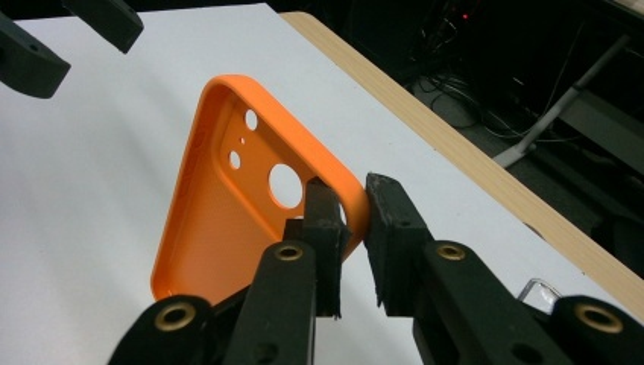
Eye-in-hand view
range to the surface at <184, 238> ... 15 cm
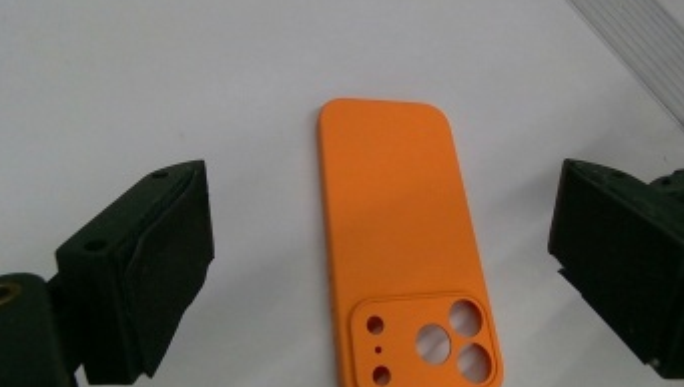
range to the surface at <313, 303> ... 20 cm
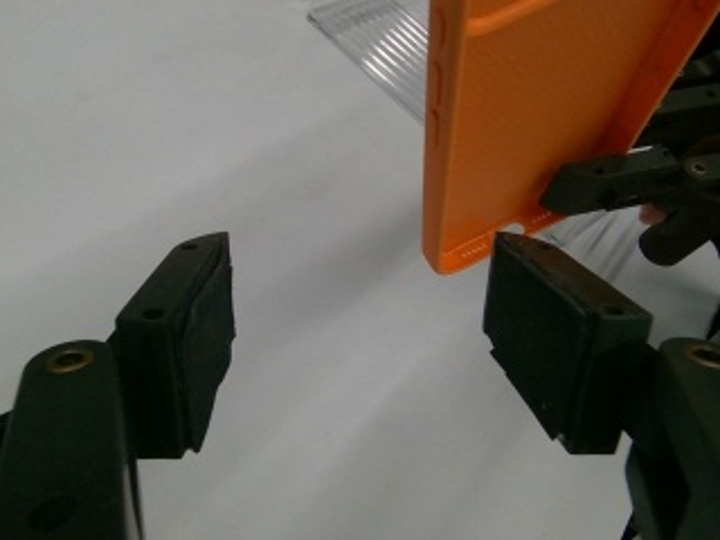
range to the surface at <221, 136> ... 28 cm
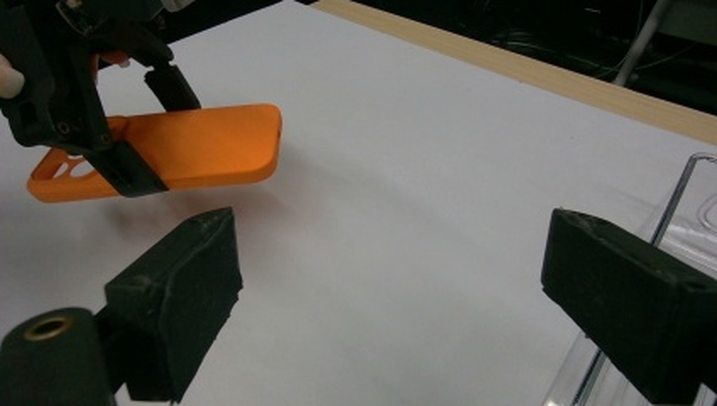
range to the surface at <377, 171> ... 31 cm
